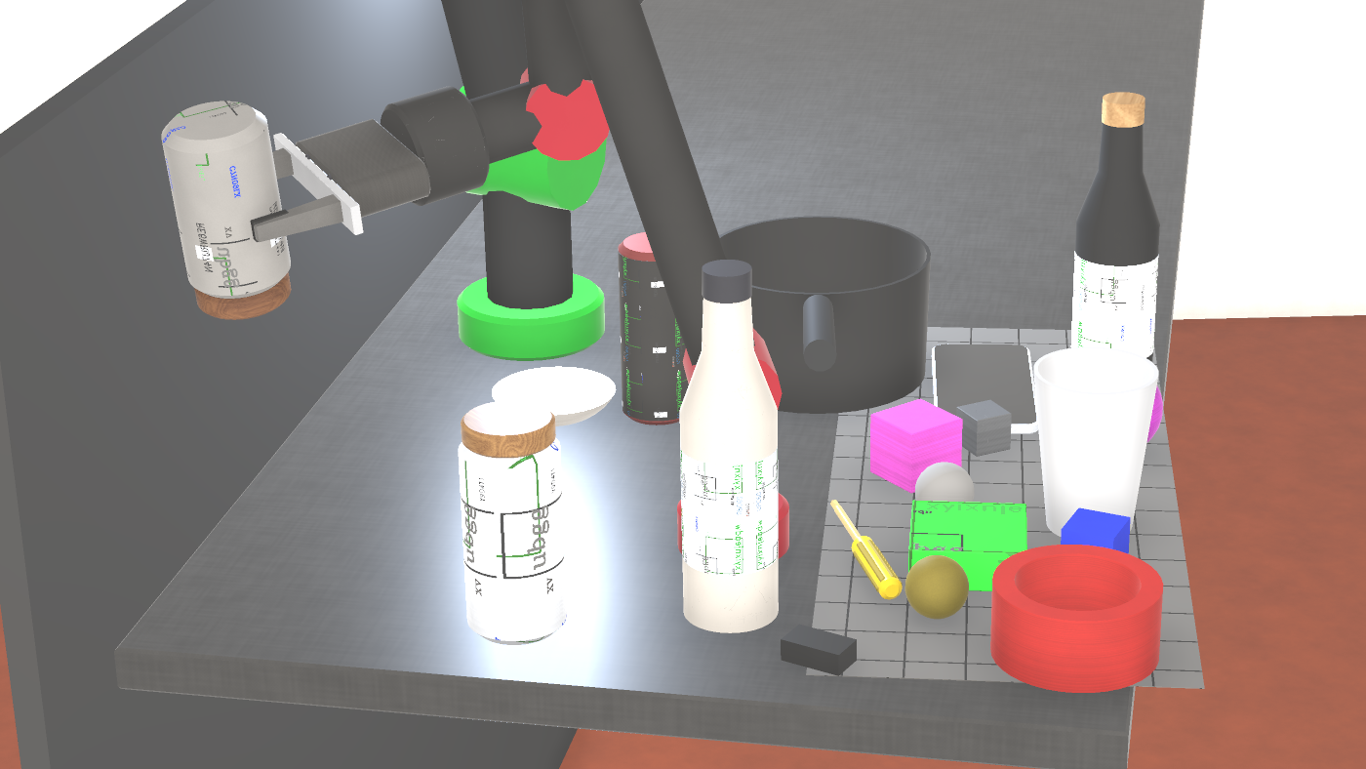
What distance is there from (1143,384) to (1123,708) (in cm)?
28.1

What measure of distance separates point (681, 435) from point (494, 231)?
48.2 centimetres

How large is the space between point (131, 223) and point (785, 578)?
49.0 cm

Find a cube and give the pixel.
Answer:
[912,441]

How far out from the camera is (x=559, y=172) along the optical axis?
2.074 metres

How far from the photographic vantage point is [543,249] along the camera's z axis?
211.5cm

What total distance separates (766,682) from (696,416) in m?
0.166

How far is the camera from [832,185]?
250.0cm

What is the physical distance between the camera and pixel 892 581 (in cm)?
173.9

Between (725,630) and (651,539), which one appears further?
(651,539)

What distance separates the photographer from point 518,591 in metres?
1.679

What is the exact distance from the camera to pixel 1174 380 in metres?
4.163

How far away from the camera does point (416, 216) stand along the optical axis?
245.3cm

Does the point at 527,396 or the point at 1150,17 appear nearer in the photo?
the point at 527,396

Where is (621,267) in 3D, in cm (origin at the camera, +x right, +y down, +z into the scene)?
(-4.4, -8.4, 197.3)

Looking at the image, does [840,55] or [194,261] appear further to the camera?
[840,55]

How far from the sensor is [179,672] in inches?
67.03

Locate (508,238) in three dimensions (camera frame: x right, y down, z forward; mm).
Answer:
(-134, -112, 2111)

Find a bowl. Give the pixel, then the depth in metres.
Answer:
(559, 391), 2.054 metres
